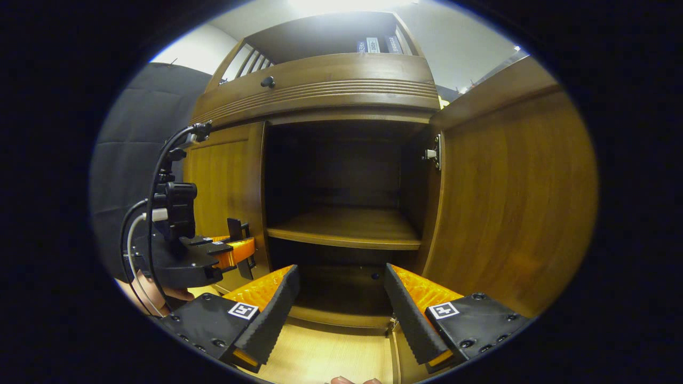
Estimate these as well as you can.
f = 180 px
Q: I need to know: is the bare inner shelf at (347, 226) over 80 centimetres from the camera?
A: no
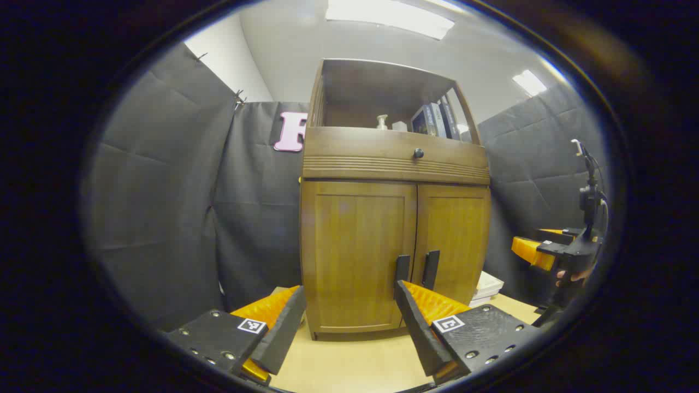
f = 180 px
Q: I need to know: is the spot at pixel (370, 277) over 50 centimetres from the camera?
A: no
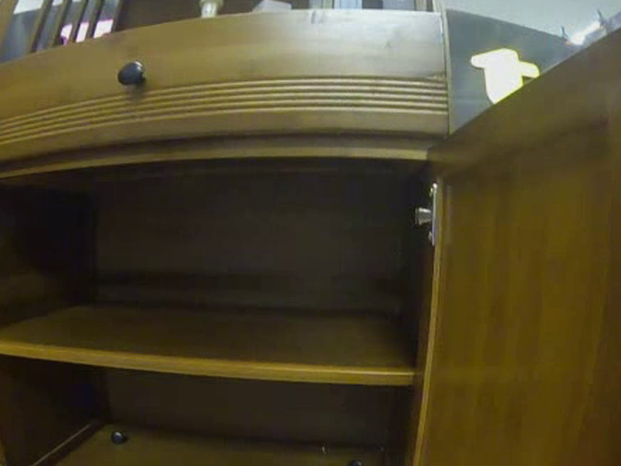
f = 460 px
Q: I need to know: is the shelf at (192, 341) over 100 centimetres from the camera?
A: no
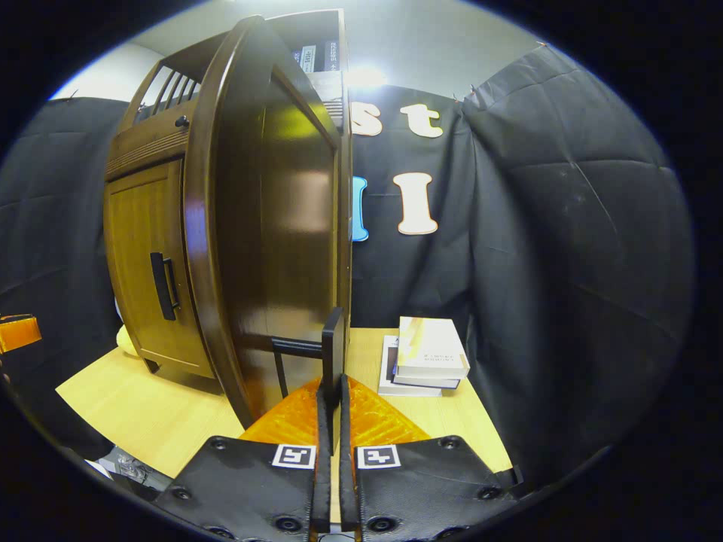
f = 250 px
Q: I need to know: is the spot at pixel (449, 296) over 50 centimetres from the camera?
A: yes
